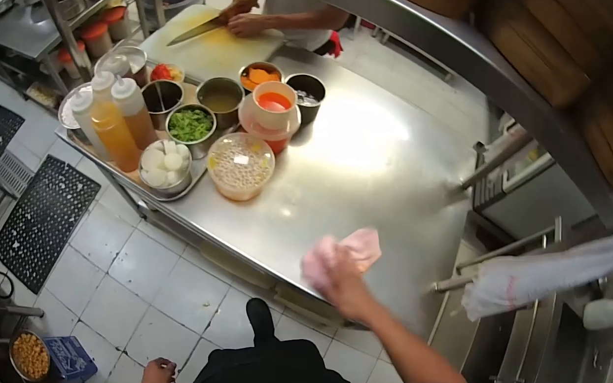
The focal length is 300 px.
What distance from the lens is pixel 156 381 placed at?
492 mm

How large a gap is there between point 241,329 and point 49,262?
1.057 meters

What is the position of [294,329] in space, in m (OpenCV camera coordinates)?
(-0.039, 0.632, 1.291)

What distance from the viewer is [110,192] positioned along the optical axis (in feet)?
4.439

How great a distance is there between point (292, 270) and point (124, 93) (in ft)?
1.728

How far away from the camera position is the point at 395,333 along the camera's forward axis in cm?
48.5

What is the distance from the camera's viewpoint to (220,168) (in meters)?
0.627

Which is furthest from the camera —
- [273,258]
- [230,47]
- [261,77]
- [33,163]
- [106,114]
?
[33,163]

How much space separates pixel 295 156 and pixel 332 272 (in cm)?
31.5

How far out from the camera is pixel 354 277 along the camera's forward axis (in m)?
0.621

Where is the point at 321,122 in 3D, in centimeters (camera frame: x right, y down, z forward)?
(4.7, -19.6, 85.4)

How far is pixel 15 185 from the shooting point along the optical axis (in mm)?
1163

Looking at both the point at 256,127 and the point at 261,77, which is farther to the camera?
the point at 261,77

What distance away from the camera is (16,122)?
1248mm

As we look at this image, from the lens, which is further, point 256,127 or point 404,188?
point 404,188

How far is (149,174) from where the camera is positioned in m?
0.573

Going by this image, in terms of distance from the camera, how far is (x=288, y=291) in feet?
3.670

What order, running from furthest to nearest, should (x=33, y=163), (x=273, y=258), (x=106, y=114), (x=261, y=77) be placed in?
(x=33, y=163), (x=261, y=77), (x=273, y=258), (x=106, y=114)

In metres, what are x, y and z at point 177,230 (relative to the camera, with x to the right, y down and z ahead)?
(-0.633, 0.190, 1.384)

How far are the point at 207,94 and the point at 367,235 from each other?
525 mm

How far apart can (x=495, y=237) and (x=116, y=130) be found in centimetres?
200.2

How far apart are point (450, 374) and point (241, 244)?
516mm

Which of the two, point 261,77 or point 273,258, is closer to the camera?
point 273,258
